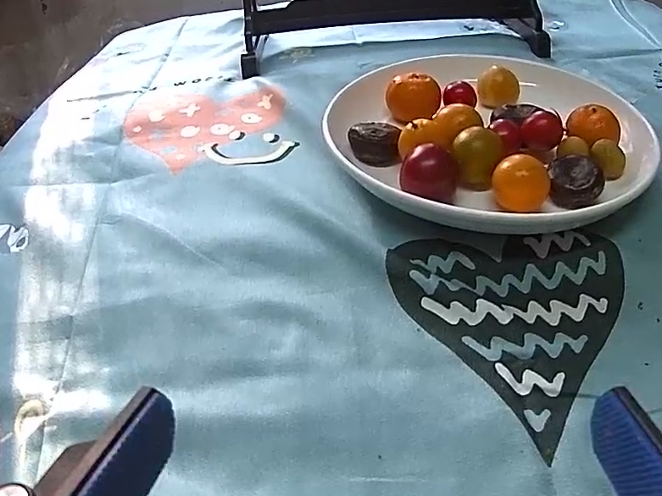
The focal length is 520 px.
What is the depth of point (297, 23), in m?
0.58
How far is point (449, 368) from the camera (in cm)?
25.5
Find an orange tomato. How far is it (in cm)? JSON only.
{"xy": [411, 96], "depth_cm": 41.4}
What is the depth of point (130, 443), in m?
0.09
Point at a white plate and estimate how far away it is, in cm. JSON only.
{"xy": [547, 85], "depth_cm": 45.9}
